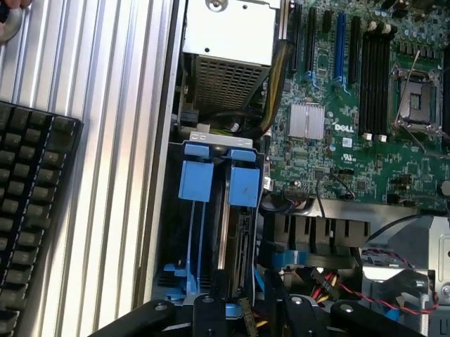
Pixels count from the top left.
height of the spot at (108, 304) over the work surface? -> Roughly 0.0 cm.
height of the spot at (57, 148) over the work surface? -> Roughly 2.8 cm.
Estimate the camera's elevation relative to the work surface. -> Roughly 35.0 cm.
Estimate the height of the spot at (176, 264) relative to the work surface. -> Roughly 12.5 cm.
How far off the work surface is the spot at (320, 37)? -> Roughly 3.1 cm.
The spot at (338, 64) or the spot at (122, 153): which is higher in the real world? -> The spot at (338, 64).
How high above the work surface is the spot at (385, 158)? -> Roughly 3.6 cm.
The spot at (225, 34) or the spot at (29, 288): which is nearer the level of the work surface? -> The spot at (29, 288).
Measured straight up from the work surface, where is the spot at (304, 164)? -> Roughly 3.3 cm.
